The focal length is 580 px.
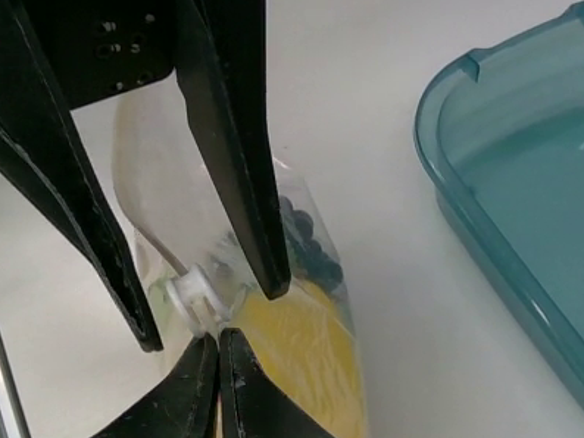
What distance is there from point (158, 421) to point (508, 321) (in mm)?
382

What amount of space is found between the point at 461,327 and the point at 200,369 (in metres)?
0.343

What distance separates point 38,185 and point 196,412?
9.0cm

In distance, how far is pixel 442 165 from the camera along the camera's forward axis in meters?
0.390

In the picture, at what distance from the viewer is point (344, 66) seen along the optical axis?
53.9 cm

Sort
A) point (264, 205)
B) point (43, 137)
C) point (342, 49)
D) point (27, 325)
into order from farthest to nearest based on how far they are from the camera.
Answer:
point (342, 49) → point (27, 325) → point (264, 205) → point (43, 137)

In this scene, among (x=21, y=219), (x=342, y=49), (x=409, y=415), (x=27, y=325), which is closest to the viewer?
(x=409, y=415)

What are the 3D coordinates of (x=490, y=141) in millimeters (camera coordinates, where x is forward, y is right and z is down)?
(493, 161, -62)

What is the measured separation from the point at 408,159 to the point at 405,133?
2.7 centimetres

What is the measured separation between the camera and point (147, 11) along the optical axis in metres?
0.152

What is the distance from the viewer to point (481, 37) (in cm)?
55.3

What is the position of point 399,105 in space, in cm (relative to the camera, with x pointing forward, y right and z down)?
(51.7, 9.1, -9.7)

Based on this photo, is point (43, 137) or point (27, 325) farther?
point (27, 325)

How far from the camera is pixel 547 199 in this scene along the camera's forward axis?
47.0 centimetres

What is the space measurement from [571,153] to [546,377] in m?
0.189

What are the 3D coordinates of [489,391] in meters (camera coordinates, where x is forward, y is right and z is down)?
(0.397, 0.133, 0.118)

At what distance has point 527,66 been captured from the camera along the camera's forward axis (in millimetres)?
459

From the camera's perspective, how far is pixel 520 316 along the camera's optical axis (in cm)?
41.0

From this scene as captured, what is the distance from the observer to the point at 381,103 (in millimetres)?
518

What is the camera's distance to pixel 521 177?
1.576 feet

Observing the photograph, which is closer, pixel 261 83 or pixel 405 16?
pixel 261 83

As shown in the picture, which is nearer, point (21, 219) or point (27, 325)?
point (27, 325)

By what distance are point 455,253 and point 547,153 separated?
4.81 inches
